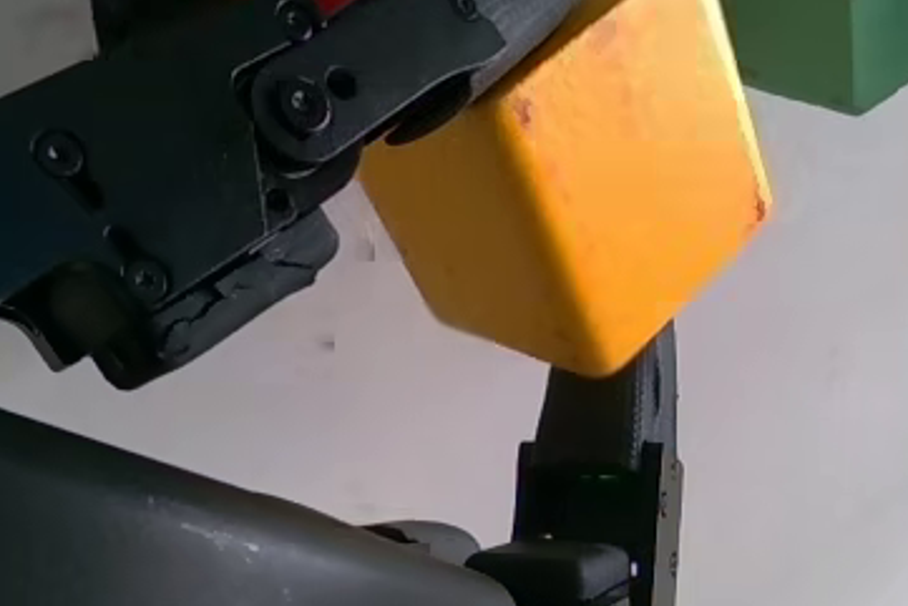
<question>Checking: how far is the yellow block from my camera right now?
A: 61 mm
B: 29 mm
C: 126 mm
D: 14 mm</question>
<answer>C: 126 mm</answer>
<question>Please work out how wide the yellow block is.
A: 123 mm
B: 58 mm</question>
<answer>B: 58 mm</answer>
